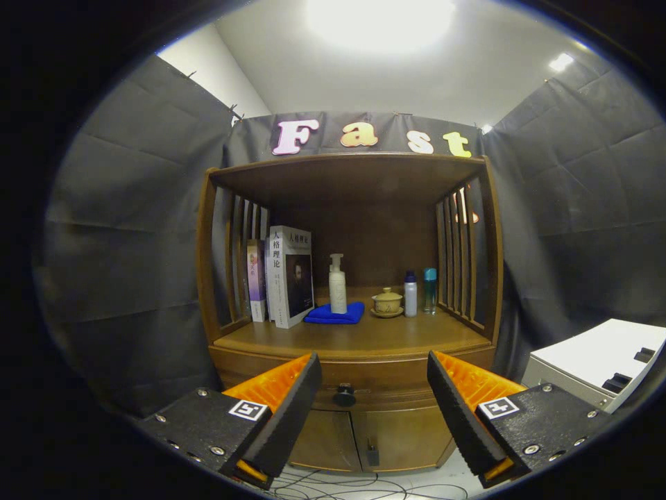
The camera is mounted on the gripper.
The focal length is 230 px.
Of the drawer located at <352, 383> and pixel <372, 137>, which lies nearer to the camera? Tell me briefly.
Should be the drawer located at <352, 383>.
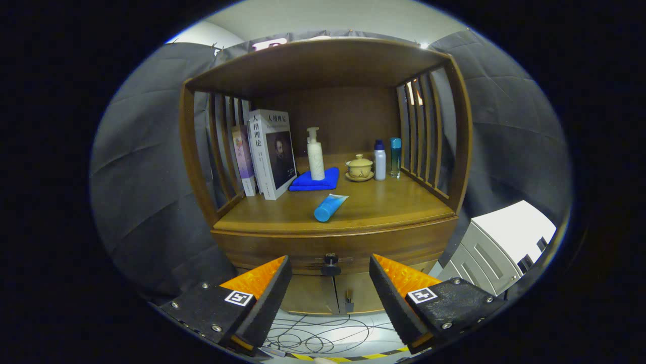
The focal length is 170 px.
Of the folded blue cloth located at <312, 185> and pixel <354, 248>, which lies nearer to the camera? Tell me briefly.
Should be pixel <354, 248>.
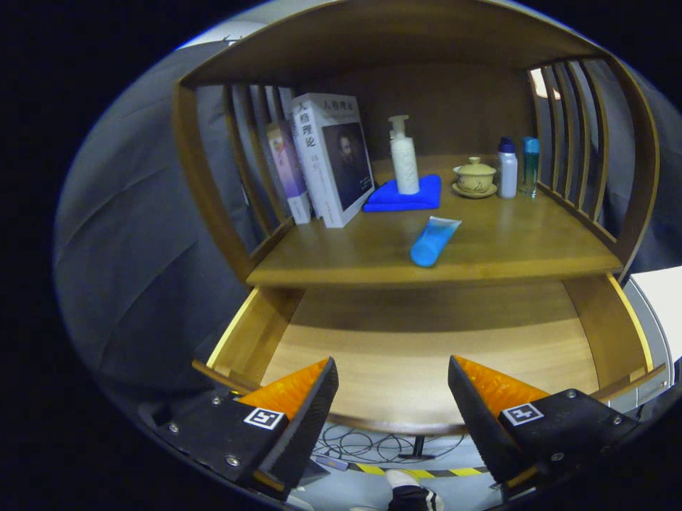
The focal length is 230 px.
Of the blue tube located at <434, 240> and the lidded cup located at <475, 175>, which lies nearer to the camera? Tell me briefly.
Should be the blue tube.
